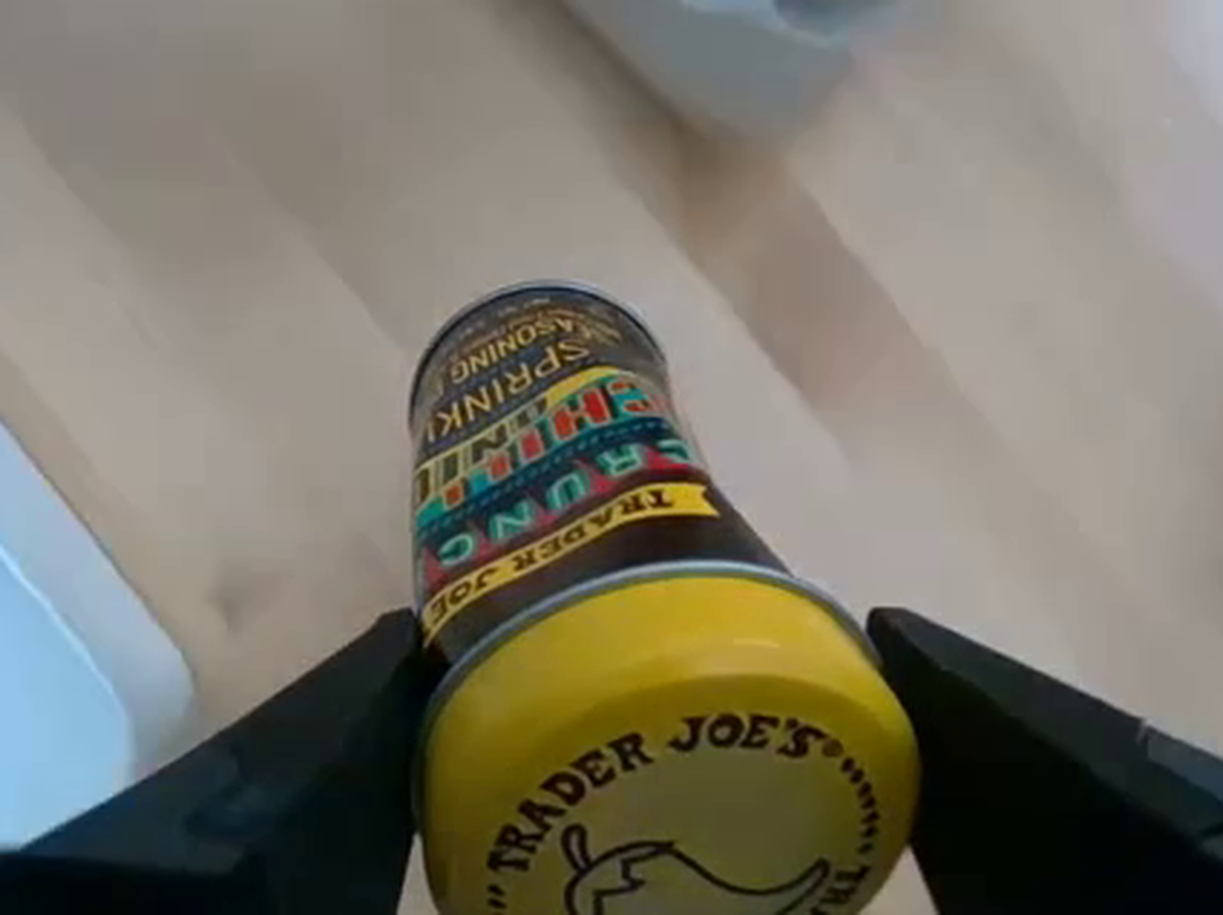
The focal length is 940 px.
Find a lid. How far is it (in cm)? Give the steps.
Pixel: (671, 786)
Opposite edges: (426, 850), (911, 729)
Apparent size = √((911 - 426)² + (850 - 729)²) = 500 px
Real size ≈ 4.5 cm
Depth = focal length · real size / apparent size = 940 · 4.5 / 500 = 8.5 cm
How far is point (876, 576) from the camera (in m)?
0.308
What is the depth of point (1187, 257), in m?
0.329
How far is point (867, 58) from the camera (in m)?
0.321
